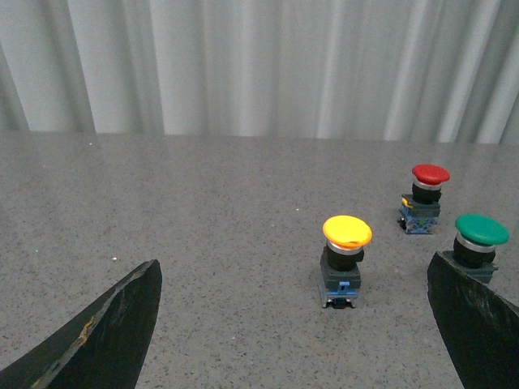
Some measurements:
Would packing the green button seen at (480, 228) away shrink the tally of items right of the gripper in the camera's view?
yes

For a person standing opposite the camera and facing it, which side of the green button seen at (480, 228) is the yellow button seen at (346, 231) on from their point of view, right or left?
right

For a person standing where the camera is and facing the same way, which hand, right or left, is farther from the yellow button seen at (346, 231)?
left

